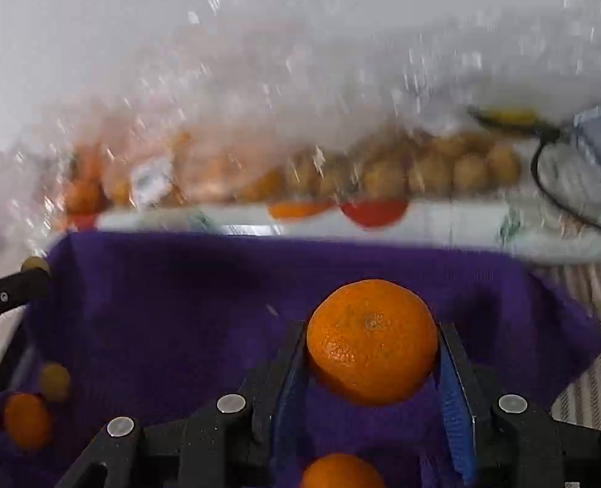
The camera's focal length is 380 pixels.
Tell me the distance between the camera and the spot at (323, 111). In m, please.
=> Roughly 0.227 m
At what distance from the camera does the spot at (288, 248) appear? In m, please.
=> Roughly 0.189 m
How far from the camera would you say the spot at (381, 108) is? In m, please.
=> Roughly 0.212 m
